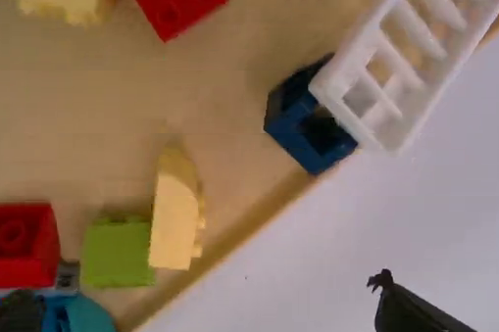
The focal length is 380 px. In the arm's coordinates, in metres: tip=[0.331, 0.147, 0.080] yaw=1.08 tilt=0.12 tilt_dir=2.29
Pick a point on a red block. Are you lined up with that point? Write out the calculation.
Red block: pixel (16, 248)
Where the gripper would land: (200, 184)
Error right in the picture ≈ -0.086 m
Error up in the picture ≈ -0.031 m
Picture right, in the arm's axes = (cos(yaw), sin(yaw)) = (cos(1.08), sin(1.08)) = (0.471, 0.882)
Picture up, in the arm's axes = (-sin(yaw), cos(yaw)) = (-0.882, 0.471)
Move = error right × picture right + error up × picture up = -0.086 × (0.471, 0.882) + (-0.031) × (-0.882, 0.471) = (-0.013, -0.090) m
Goal = tip + move = (0.331, 0.147) + (-0.013, -0.090) = (0.318, 0.057) m
Length of the move = √((-0.013)² + (-0.090)²) = 0.091 m
Lined up (within 0.02 m)? 0.091 ≥ 0.02, so no
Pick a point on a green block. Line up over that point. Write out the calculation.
Green block: pixel (114, 261)
Where the gripper would land: (200, 184)
Error right in the picture ≈ -0.041 m
Error up in the picture ≈ -0.039 m
Picture right, in the arm's axes = (cos(yaw), sin(yaw)) = (cos(1.08), sin(1.08)) = (0.471, 0.882)
Picture up, in the arm's axes = (-sin(yaw), cos(yaw)) = (-0.882, 0.471)
Move = error right × picture right + error up × picture up = -0.041 × (0.471, 0.882) + (-0.039) × (-0.882, 0.471) = (0.015, -0.055) m
Goal = tip + move = (0.331, 0.147) + (0.015, -0.055) = (0.346, 0.092) m
Length of the move = √(0.015² + (-0.055)²) = 0.057 m
Already lined up (within 0.02 m)? 0.057 ≥ 0.02, so no
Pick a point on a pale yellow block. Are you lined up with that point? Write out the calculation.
Pale yellow block: pixel (176, 215)
Where the gripper would land: (200, 184)
Error right in the picture ≈ -0.010 m
Error up in the picture ≈ -0.012 m
Picture right, in the arm's axes = (cos(yaw), sin(yaw)) = (cos(1.08), sin(1.08)) = (0.471, 0.882)
Picture up, in the arm's axes = (-sin(yaw), cos(yaw)) = (-0.882, 0.471)
Move = error right × picture right + error up × picture up = -0.010 × (0.471, 0.882) + (-0.012) × (-0.882, 0.471) = (0.006, -0.014) m
Goal = tip + move = (0.331, 0.147) + (0.006, -0.014) = (0.337, 0.133) m
Length of the move = √(0.006² + (-0.014)²) = 0.015 m
Lined up (within 0.02 m)? 0.015 < 0.02, so yes
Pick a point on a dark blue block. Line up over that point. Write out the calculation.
Dark blue block: pixel (303, 127)
Where the gripper would land: (200, 184)
Error right in the picture ≈ 0.043 m
Error up in the picture ≈ 0.026 m
Picture right, in the arm's axes = (cos(yaw), sin(yaw)) = (cos(1.08), sin(1.08)) = (0.471, 0.882)
Picture up, in the arm's axes = (-sin(yaw), cos(yaw)) = (-0.882, 0.471)
Move = error right × picture right + error up × picture up = 0.043 × (0.471, 0.882) + 0.026 × (-0.882, 0.471) = (-0.003, 0.050) m
Goal = tip + move = (0.331, 0.147) + (-0.003, 0.050) = (0.328, 0.197) m
Length of the move = √((-0.003)² + 0.050²) = 0.050 m
Already lined up (within 0.02 m)? 0.050 ≥ 0.02, so no
